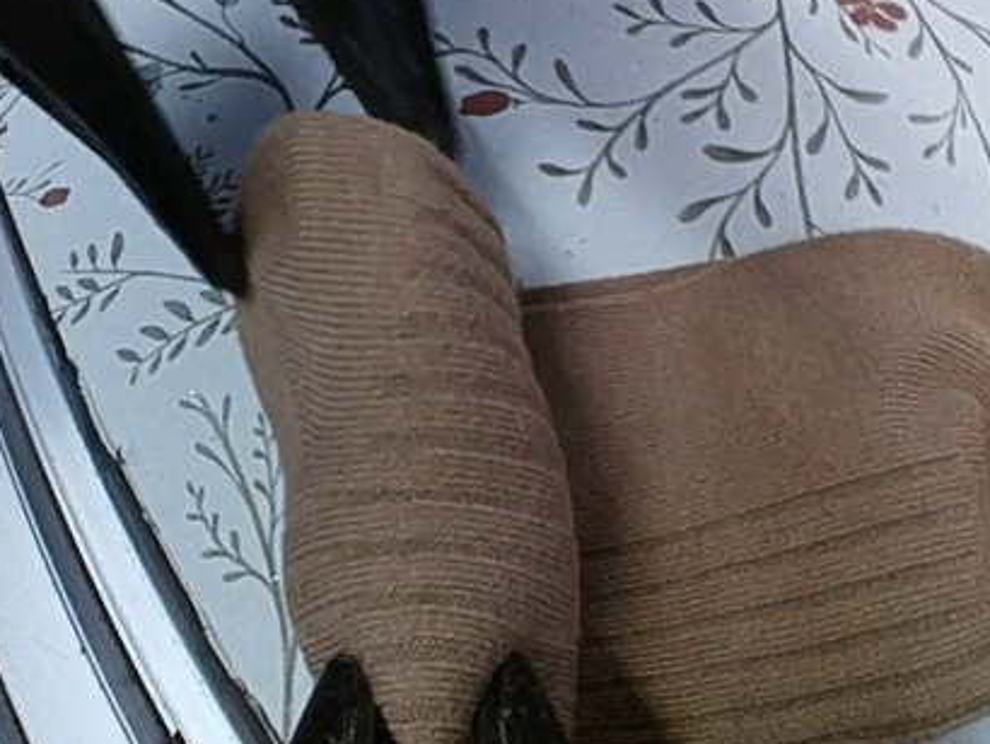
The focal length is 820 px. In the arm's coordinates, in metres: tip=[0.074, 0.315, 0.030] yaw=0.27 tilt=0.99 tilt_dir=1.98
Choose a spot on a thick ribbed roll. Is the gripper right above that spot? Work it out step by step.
Thick ribbed roll: at (404, 467)
Where the gripper would land: (463, 692)
Gap right in the picture ~ 0.001 m
Gap up in the picture ~ 0.026 m
Picture right, in the arm's axes = (cos(yaw), sin(yaw)) = (cos(0.27), sin(0.27)) = (0.964, 0.267)
Picture up, in the arm's axes = (-sin(yaw), cos(yaw)) = (-0.267, 0.964)
Move = gap right * picture right + gap up * picture up = 0.001 * (0.964, 0.267) + 0.026 * (-0.267, 0.964) = (-0.006, 0.025) m
New position = tip + move = (0.074, 0.315) + (-0.006, 0.025) = (0.068, 0.340) m
Distance to move = sqrt((-0.006)**2 + 0.025**2) = 0.026 m
Lined up (within 0.02 m)? 0.026 >= 0.02, so no
